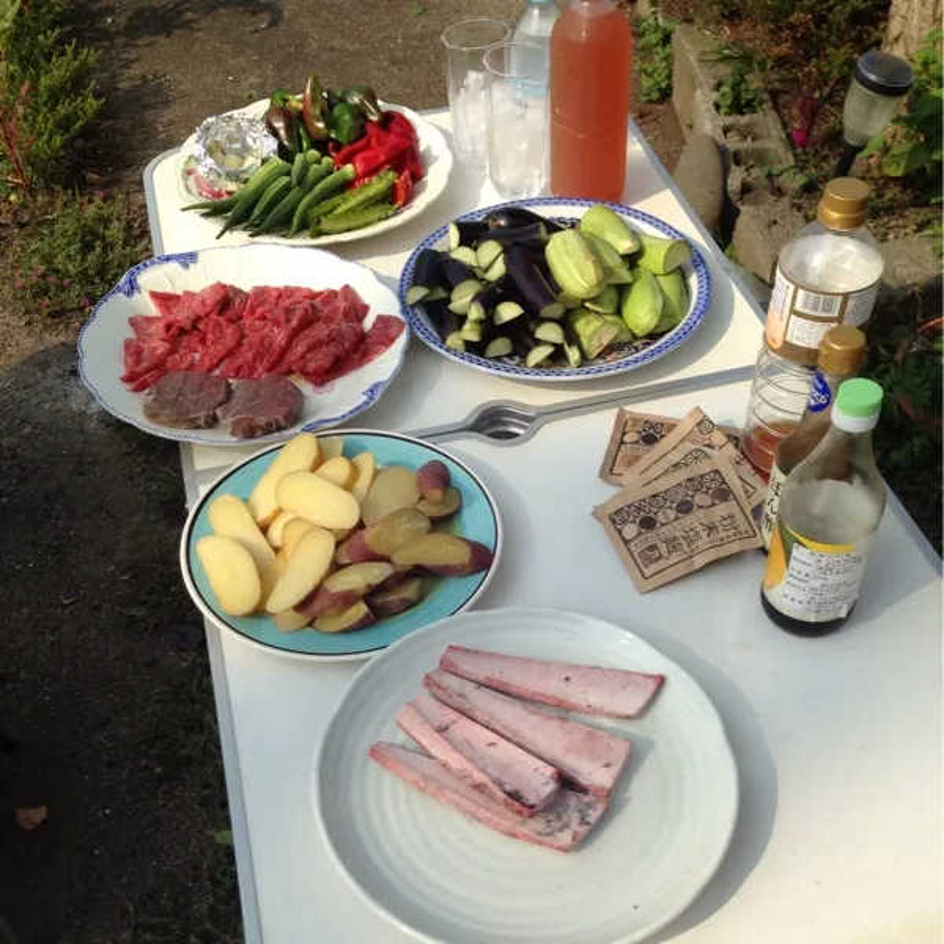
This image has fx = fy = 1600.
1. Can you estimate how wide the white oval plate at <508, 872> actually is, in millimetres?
261 mm.
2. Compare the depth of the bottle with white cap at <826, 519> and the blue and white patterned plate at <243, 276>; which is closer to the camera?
The bottle with white cap.
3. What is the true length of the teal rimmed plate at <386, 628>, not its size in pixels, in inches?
8.9 in.
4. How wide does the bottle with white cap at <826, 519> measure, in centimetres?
6.1 cm.
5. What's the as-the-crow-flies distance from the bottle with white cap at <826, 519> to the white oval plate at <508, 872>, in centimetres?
30.3 cm.
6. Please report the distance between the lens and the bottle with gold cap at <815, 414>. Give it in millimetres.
1033 mm.
